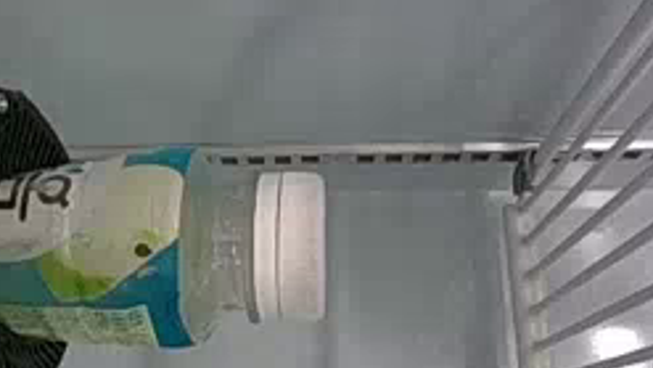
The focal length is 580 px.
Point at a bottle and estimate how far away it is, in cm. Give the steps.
Position in the image: (104, 252)
Endpoints: (48, 170), (48, 337)
Apparent size = 337 - 170 = 167 px
Actual size: about 4.3 cm
Depth = focal length * actual size / apparent size = 580 * 4.3 / 167 = 14.9 cm
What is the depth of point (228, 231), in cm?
14.8
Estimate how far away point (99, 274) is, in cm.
13.7
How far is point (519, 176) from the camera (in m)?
0.283
